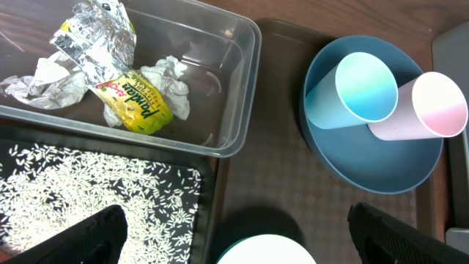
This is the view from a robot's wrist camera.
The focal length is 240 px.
For this image, determine the depth of the pink cup seen at (429, 116). Answer in a sentence. It's roughly 29.1 cm from the lens.
Relative to my fingertips, how far to the side is the pale blue bowl seen at (386, 167)? Reply in plain English. 20.3 cm right to line up with the pale blue bowl seen at (386, 167).
After going 10 cm forward, am I still short of the pale blue bowl seen at (386, 167)? (yes/no) Yes.
Lateral shift needed to align the end effector with the pink cup seen at (429, 116)? Tell me briefly. Roughly 23.9 cm right.
